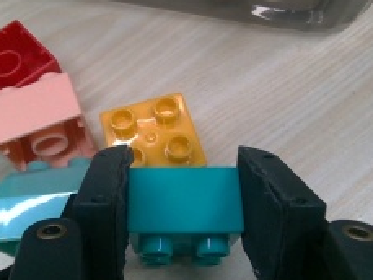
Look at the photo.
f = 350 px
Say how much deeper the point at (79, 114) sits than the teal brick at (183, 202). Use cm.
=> 2.4
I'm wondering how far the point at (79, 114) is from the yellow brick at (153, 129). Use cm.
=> 2.7
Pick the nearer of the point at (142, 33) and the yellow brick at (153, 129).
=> yellow brick at (153, 129)
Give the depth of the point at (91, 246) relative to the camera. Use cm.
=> 7.2
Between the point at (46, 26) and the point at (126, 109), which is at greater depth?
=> point at (46, 26)
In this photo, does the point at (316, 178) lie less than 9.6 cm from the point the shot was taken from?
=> No
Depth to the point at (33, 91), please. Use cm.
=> 11.9
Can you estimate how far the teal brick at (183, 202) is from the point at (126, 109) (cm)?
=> 4.9
